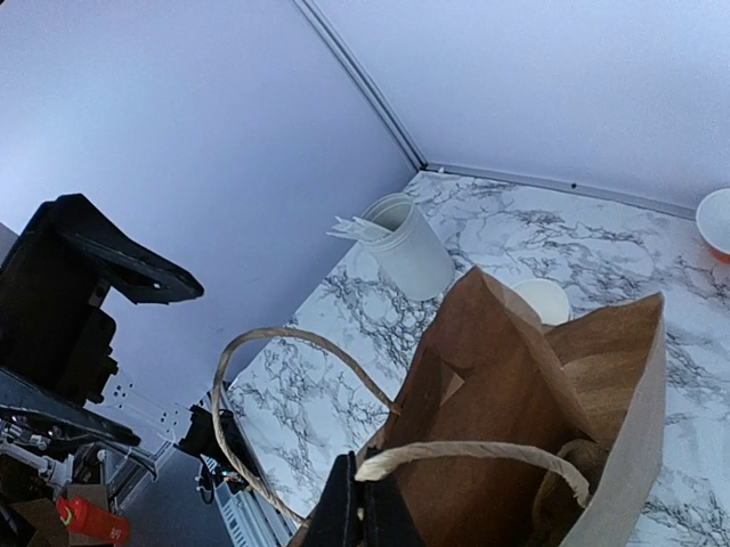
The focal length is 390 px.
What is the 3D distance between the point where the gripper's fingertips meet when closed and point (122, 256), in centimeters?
11.9

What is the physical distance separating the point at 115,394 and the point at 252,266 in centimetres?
42.9

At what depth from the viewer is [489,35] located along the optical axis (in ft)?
1.671

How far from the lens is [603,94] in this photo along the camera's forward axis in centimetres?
43.8

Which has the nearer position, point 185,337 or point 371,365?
point 371,365

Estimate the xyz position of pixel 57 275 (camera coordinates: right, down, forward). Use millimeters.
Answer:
(-139, 2, 147)

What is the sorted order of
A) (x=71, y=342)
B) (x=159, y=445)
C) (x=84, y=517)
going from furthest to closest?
(x=159, y=445), (x=84, y=517), (x=71, y=342)

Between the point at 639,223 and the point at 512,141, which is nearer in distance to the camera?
the point at 639,223

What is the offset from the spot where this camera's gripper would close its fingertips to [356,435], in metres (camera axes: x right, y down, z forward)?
(0.000, 0.198, 0.465)

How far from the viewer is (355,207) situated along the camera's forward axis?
0.934 metres

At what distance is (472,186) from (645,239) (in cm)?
38.7

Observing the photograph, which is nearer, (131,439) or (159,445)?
(131,439)

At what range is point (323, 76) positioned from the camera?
811mm

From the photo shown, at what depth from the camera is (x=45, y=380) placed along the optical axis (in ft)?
0.462

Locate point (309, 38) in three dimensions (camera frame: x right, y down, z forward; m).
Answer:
(-0.102, -0.515, 0.768)

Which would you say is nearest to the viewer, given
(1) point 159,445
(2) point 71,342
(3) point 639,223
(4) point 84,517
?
(2) point 71,342

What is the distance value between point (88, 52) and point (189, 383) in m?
0.730

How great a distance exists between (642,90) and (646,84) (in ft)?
0.035

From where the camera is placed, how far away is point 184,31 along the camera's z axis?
0.630 m

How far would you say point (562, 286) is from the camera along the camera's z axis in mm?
510

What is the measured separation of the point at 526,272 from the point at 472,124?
0.337 meters

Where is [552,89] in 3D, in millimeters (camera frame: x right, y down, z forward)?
(301, -276, 507)

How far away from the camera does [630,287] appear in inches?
17.29

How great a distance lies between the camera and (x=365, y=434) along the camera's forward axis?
0.550 m

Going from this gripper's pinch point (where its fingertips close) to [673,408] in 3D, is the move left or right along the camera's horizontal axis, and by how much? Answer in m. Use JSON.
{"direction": "right", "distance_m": 0.349}

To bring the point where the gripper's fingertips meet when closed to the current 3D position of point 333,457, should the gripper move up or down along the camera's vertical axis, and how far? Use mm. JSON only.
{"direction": "down", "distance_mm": 234}

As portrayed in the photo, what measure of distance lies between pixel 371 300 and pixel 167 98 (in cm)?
56.1
